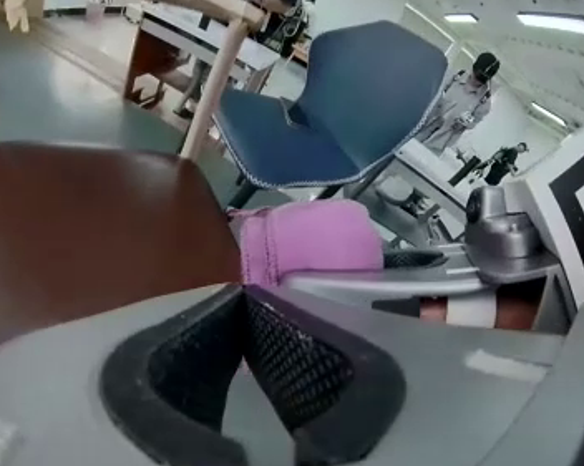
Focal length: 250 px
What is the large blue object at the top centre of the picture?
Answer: It is a blue chair with light stitching along its edge.
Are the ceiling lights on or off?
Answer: The ceiling lights are on.
Let me know the depth of the surface at 43,153. A rough figure will do. Answer in a sentence.
Answer: From the lens, the surface at 43,153 is about 23 cm away.
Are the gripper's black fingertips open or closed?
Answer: The fingertips are touching at their far ends, so the gripper looks closed.
Depth estimate for the seat at 60,234, please. A rough figure will do. Answer in a sentence.
Answer: The estimated depth of the seat at 60,234 from the camera is 21 cm.
